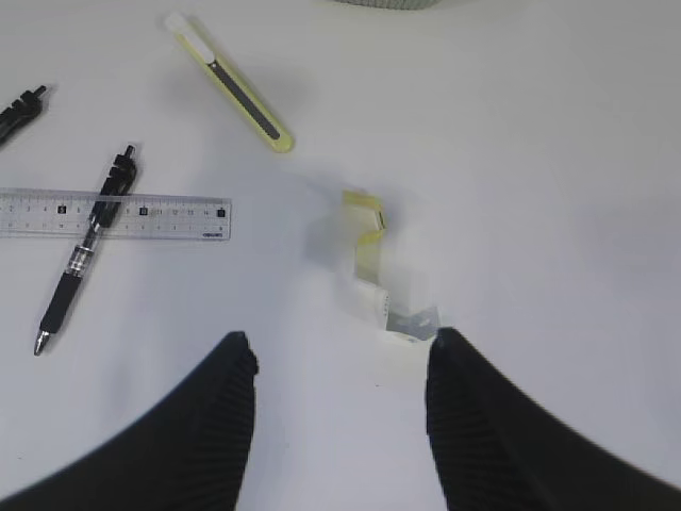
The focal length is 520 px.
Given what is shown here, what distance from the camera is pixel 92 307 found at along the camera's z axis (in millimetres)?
345

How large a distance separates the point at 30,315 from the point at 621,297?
39.3 cm

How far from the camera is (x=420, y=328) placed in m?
0.351

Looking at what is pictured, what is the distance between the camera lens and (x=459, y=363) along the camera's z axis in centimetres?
9.8

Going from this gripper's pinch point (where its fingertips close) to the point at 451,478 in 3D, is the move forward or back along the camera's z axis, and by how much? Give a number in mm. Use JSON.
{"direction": "back", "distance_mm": 20}

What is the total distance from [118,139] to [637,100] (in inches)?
14.69

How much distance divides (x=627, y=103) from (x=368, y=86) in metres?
0.189

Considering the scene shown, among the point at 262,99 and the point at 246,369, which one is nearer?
the point at 246,369

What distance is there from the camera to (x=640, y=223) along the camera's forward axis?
1.208ft

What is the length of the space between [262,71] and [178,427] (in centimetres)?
33.7

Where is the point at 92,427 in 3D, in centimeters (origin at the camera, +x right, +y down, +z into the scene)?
(-15.8, 12.1, 33.2)

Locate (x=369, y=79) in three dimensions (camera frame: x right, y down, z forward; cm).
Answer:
(2.0, -11.4, 38.1)

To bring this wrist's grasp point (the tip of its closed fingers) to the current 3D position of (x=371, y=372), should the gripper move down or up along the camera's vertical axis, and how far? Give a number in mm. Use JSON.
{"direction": "down", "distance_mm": 64}

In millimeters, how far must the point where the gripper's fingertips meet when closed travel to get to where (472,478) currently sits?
43

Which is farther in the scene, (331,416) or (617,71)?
(617,71)

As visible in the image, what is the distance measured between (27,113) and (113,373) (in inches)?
7.28

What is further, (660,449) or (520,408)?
(660,449)

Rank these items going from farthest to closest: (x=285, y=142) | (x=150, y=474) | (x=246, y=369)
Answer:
(x=285, y=142) → (x=246, y=369) → (x=150, y=474)

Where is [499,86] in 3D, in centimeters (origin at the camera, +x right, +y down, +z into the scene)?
(11.4, -10.9, 38.3)

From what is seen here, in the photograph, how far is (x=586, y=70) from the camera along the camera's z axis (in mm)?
388

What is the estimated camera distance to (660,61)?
1.281 feet

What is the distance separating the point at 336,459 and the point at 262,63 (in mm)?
277

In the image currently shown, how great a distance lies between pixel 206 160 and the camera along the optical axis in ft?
1.201

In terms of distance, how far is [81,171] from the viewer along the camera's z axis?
36.1cm

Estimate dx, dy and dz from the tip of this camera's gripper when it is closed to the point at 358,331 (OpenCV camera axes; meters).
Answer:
(0.011, 0.039, 0.228)

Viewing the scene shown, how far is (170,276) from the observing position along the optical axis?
0.350 m

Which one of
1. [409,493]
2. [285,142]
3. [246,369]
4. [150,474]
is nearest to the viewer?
[150,474]
